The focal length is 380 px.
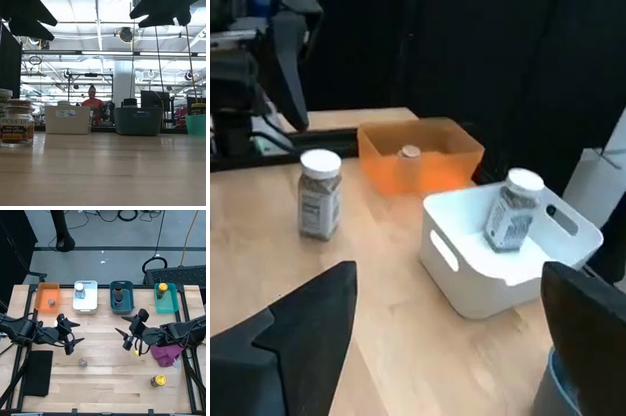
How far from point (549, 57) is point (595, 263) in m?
0.978

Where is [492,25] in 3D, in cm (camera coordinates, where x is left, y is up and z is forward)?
(-25.5, 62.8, 128.6)

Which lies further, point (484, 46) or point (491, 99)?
point (491, 99)

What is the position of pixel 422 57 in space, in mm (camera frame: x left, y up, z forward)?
(-13, 514, 1277)

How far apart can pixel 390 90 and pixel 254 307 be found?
1082 millimetres

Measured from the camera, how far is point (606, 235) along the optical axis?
5.678 ft

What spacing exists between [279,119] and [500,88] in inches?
39.99

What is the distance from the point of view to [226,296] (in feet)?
1.260

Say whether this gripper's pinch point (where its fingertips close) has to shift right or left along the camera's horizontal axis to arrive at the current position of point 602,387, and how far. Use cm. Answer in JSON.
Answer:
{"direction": "right", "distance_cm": 2.8}

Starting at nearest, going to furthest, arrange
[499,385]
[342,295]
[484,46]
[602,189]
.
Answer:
[342,295] < [499,385] < [484,46] < [602,189]

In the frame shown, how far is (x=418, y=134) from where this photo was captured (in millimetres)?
669

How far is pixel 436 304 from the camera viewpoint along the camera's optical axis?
1.402 feet

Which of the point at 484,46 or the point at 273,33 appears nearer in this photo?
the point at 273,33

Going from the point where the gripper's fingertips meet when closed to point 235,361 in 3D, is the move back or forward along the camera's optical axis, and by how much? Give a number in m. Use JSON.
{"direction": "back", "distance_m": 0.061}

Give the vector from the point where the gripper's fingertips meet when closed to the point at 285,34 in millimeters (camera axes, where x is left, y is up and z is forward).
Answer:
(100, 138, 146)

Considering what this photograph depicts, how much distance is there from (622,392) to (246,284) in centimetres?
40.2

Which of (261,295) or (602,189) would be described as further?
(602,189)

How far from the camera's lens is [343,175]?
0.601m

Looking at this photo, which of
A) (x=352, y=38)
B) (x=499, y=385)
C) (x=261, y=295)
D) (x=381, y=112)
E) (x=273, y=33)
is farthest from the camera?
(x=352, y=38)

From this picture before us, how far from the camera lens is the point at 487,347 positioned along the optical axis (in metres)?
0.394

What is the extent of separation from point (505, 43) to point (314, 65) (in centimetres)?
67.6

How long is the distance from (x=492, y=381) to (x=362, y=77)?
3.766 ft

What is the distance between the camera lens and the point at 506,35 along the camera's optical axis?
1.329 metres

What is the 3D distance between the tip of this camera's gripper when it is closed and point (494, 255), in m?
0.413

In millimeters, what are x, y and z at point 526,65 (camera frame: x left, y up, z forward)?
(-420, 550, 1447)

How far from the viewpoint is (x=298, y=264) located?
435 millimetres

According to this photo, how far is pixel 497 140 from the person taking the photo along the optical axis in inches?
64.35
